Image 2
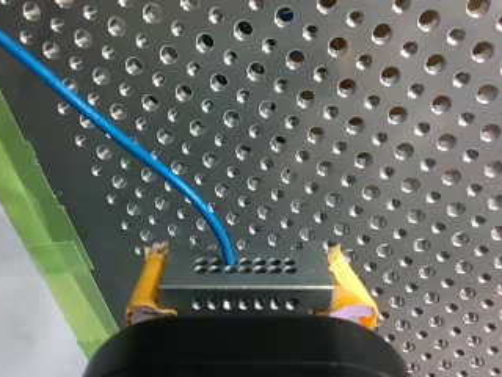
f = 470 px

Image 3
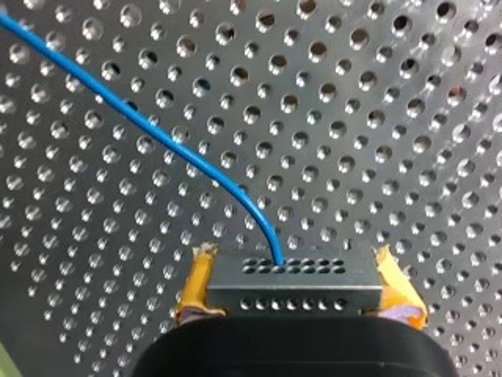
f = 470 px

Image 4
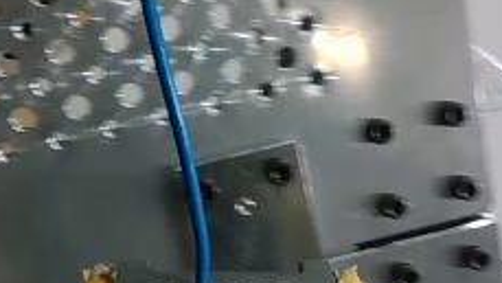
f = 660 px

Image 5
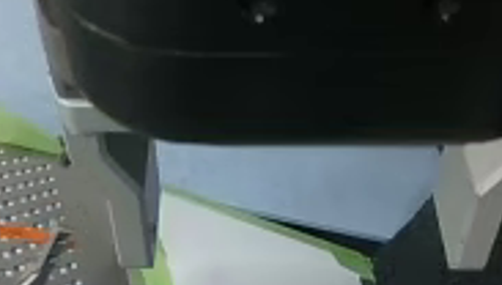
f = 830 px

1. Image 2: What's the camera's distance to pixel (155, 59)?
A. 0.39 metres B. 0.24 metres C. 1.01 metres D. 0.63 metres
B
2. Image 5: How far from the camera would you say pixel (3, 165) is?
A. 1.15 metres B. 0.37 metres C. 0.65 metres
C
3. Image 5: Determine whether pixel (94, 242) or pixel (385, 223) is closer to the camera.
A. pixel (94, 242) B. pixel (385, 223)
A
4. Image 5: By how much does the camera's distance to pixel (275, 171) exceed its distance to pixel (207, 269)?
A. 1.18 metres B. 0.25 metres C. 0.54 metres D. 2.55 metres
B
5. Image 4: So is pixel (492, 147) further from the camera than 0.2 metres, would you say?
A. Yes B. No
A
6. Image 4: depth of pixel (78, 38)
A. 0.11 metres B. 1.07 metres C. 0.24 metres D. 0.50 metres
C
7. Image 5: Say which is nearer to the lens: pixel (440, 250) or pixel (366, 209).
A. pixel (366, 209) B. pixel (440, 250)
B
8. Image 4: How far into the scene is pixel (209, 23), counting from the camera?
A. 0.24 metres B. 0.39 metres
A
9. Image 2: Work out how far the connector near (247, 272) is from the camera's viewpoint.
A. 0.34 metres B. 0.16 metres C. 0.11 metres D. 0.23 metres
C
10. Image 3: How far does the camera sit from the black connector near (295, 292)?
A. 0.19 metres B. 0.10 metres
B
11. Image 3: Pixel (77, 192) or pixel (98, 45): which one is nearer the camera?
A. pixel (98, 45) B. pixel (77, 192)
A
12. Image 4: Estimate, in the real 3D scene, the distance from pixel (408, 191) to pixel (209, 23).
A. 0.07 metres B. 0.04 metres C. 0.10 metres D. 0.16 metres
C
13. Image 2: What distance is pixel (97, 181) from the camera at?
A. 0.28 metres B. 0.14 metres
A
